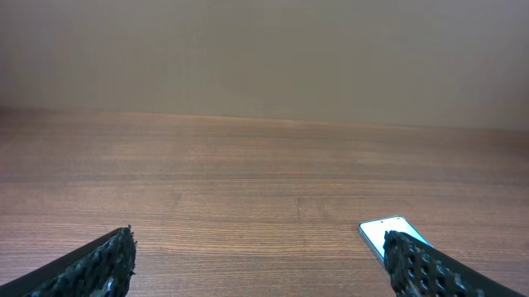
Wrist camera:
How far to go forward till I'm level with the phone at pixel [374, 228] (mm)?
About 185 millimeters.
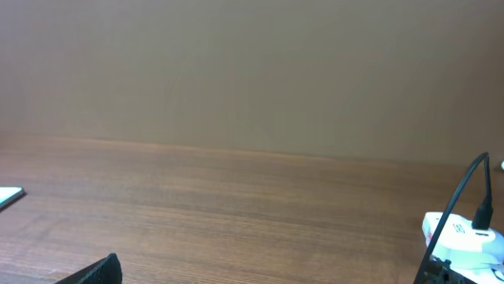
How far to go forward till I'm level with the white adapter at pixel [474, 248] (mm)?
About 171 millimeters.
